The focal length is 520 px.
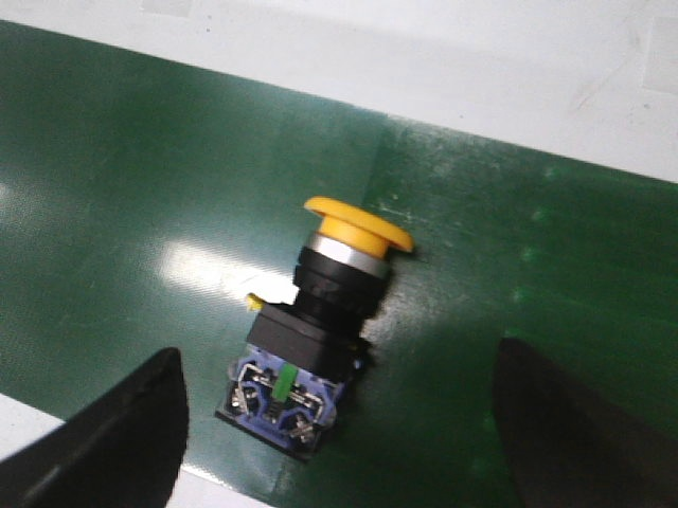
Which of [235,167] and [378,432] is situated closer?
[378,432]

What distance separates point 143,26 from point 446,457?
21.6 cm

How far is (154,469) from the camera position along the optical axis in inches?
3.77

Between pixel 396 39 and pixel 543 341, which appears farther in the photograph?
pixel 396 39

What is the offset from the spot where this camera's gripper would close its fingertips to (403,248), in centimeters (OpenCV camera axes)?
(2.0, -3.0, 5.8)

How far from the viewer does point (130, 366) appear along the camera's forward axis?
19.9 cm

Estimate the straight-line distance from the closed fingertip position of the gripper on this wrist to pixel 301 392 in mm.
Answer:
45

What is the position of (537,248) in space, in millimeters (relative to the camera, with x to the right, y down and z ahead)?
(71, 2, 185)

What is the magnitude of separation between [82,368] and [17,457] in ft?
0.458

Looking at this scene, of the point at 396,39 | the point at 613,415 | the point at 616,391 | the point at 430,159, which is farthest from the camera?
the point at 396,39

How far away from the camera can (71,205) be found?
0.212 m

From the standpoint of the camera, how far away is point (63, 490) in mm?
66

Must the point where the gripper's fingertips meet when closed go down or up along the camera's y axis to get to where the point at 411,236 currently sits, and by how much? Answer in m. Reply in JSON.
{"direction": "up", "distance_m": 0.034}

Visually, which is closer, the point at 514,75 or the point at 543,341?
the point at 543,341

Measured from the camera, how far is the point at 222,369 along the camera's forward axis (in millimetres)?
194

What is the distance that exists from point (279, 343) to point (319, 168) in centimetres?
7.6

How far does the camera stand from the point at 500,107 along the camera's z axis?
0.206 metres

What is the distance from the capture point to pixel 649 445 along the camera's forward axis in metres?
0.074

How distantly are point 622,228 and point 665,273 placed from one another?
0.020 m

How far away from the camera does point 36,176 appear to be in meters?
0.216

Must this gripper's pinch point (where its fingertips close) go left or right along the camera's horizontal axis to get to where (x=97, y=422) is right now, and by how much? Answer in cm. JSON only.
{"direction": "left", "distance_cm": 4.0}

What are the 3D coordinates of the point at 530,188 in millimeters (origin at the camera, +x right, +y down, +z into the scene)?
(70, -19, 190)

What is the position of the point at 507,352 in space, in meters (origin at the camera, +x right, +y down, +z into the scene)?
(0.035, 0.023, 0.106)

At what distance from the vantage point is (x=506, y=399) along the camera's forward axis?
0.107m

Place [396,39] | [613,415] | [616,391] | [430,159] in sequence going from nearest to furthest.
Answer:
[613,415] → [616,391] → [430,159] → [396,39]

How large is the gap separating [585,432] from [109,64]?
0.221 meters

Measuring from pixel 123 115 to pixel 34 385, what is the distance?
112 mm
